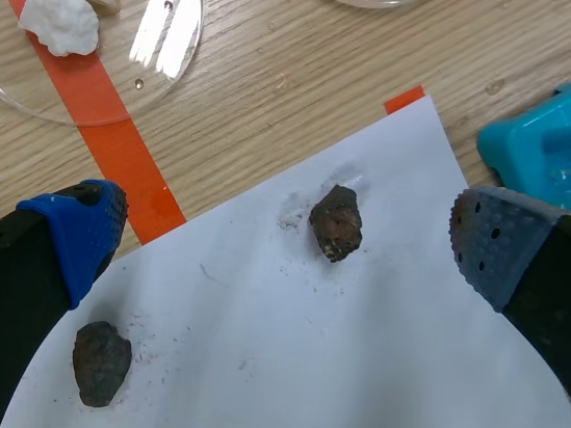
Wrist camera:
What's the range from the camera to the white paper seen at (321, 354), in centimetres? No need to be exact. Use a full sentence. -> The white paper seen at (321, 354) is at a depth of 17 centimetres.
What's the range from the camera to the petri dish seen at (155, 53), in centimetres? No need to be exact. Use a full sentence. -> The petri dish seen at (155, 53) is at a depth of 16 centimetres.
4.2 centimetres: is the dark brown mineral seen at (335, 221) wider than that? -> no
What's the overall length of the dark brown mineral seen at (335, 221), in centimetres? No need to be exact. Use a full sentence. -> The estimate for the length of the dark brown mineral seen at (335, 221) is 3 centimetres.
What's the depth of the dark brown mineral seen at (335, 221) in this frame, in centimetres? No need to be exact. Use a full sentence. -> The dark brown mineral seen at (335, 221) has a depth from the camera of 16 centimetres.
